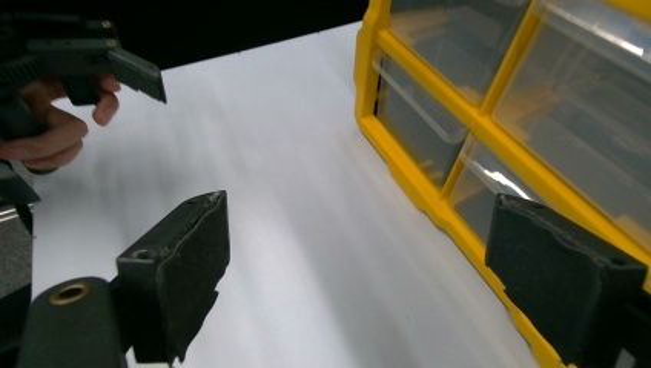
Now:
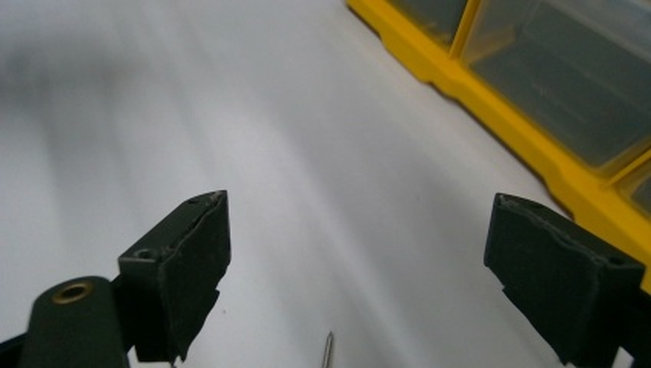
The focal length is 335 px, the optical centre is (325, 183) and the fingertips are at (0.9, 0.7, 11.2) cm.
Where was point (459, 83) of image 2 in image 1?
[446, 221]
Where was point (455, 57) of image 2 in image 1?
[444, 198]
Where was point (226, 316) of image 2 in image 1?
out of view
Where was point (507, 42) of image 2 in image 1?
[484, 186]
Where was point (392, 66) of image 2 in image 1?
[395, 191]
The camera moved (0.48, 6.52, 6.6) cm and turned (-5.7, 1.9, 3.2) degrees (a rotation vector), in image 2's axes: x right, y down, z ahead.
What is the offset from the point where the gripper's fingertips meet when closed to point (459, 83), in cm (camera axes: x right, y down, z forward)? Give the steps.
In image 1: (446, 221)
Lens distortion: small
Without the rotation = (446, 221) rotated by (5.7, -1.9, -3.2) degrees = (434, 181)
Parallax in y = 181 − 83 = 98 px
Pixels from centre = 181 − 183 = -2 px
Depth = (focal length × move down − pixels from centre × move ahead) / parallax = (335 × 6.52 − (-2) × 6.6) / 98 = (2184.2 − (-13.2)) / 98 = 2197.4 / 98 = 22.4 cm
Right of the camera = (x − centre x) × depth / focal length = (459 − 325) × 22.4 / 335 = 9.0 cm
Down from the camera = (y − centre y) × depth / focal length = (83 − 183) × 22.4 / 335 = -6.7 cm
Offset = (right, down, depth) − fingertips = (9.0, -6.7, 22.4) − (0.9, 0.7, 11.2) = (8.1, -7.4, 11.2) cm
Between the fingers? no
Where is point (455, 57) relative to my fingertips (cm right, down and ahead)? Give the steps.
In image 1: (444, 198)
Lens distortion: small
Without the rotation = (444, 198) rotated by (5.7, -1.9, -3.2) degrees = (432, 158)
Parallax in y = 158 − 57 = 101 px
Pixels from centre = 158 − 183 = -25 px
Depth = (focal length × move down − pixels from centre × move ahead) / parallax = (335 × 6.52 − (-25) × 6.6) / 101 = (2184.2 − (-165)) / 101 = 2349.2 / 101 = 23.3 cm
Right of the camera = (x − centre x) × depth / focal length = (455 − 325) × 23.3 / 335 = 9.0 cm
Down from the camera = (y − centre y) × depth / focal length = (57 − 183) × 23.3 / 335 = -8.8 cm
Offset = (right, down, depth) − fingertips = (9.0, -8.8, 23.3) − (0.9, 0.7, 11.2) = (8.1, -9.5, 12.1) cm
Between the fingers? no
